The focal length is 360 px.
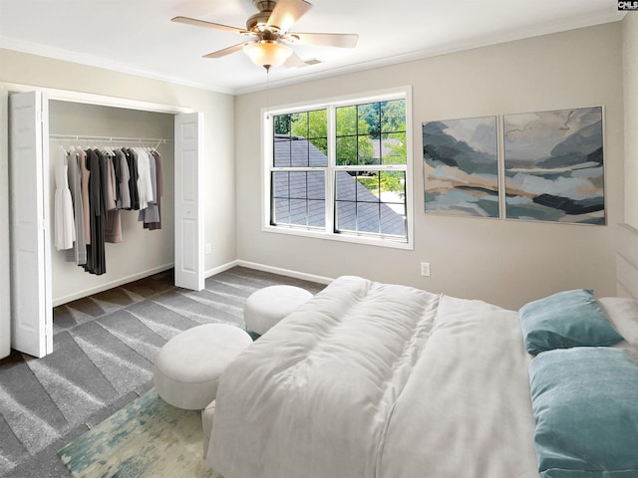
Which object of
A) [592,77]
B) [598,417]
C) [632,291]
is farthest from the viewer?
[592,77]

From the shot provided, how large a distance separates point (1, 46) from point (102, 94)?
0.82m

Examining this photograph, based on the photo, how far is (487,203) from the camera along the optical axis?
3275mm

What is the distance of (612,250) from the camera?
9.27 feet

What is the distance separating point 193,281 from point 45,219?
181cm

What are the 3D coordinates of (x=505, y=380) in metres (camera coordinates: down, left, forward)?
(0.55, -0.73, 1.40)

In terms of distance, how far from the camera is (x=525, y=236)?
10.3 ft

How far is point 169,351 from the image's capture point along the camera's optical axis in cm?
210

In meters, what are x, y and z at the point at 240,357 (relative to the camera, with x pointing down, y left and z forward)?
(0.52, 0.35, 1.59)

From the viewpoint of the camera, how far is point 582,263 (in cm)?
293

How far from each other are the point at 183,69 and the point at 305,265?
8.81ft

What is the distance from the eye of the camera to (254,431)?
1.39 m

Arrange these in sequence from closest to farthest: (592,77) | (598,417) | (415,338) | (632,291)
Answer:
1. (598,417)
2. (415,338)
3. (632,291)
4. (592,77)

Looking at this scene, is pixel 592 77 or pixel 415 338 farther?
pixel 592 77

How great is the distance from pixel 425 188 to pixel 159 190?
3106 millimetres

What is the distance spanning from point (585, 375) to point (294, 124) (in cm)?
419

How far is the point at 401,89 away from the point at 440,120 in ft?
1.82

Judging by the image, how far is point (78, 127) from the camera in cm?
397

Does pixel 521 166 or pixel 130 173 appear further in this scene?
pixel 130 173

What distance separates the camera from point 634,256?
2215mm

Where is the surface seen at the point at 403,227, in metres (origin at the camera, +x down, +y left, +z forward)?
(-0.13, -0.93, 3.97)

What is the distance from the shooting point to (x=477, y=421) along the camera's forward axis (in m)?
1.17

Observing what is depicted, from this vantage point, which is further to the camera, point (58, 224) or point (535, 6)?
point (58, 224)
